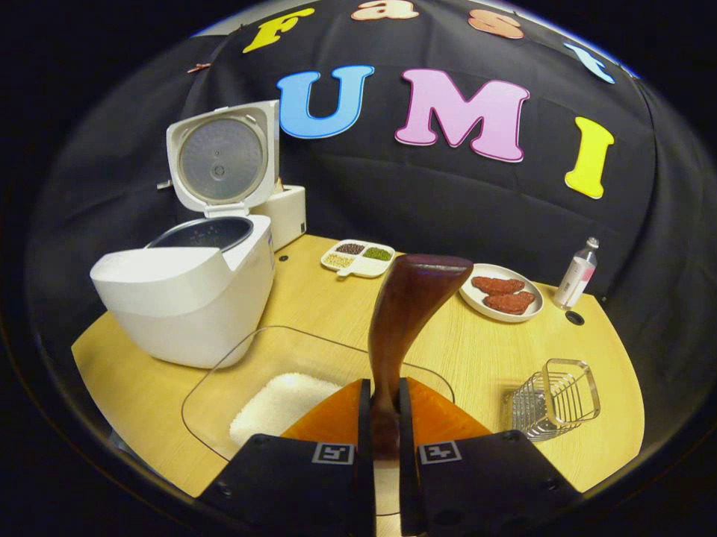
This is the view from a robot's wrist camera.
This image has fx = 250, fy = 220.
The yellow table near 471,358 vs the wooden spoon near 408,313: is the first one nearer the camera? no
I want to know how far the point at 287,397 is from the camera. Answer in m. 0.233 metres
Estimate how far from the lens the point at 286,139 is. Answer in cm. 66.3 centimetres
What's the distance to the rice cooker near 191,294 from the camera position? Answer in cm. 19.5 centimetres
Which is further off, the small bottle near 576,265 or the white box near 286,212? the white box
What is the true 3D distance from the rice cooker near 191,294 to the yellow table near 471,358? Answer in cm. 37.6 centimetres
